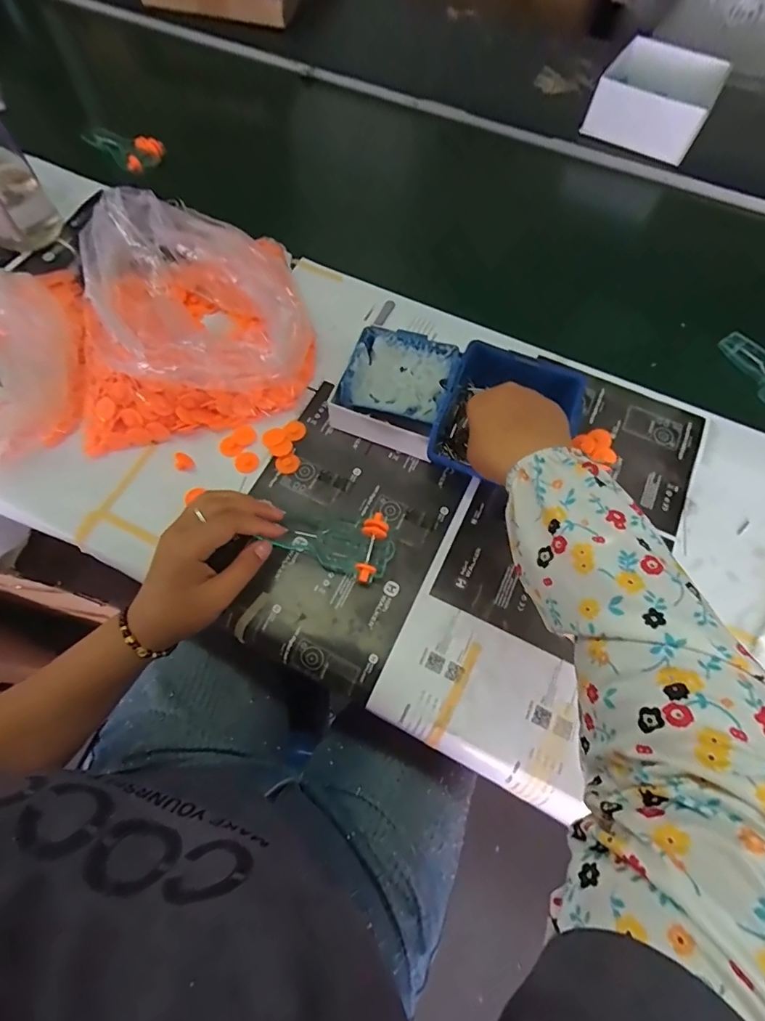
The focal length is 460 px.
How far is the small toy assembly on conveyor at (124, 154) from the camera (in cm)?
65.2
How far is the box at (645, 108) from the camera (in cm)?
67.3
